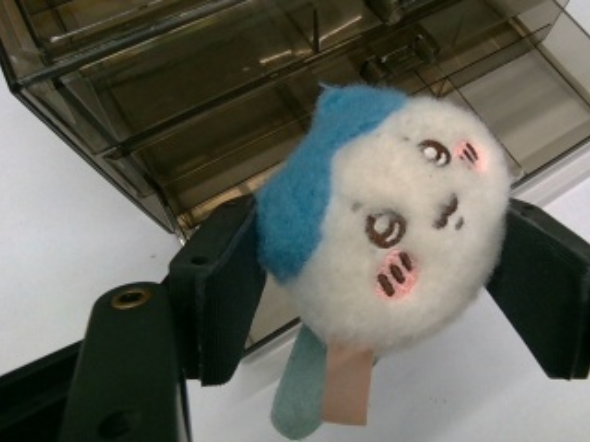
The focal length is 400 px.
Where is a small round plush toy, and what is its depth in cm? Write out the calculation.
Pixel: (384, 197)
Opposite edges: (262, 262), (495, 262)
Apparent size = 495 - 262 = 233 px
Actual size ≈ 4.5 cm
Depth = focal length · actual size / apparent size = 400 · 4.5 / 233 = 7.7 cm
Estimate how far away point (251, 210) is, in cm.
8.4
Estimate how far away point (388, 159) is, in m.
0.074
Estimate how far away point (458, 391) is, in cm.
16.7
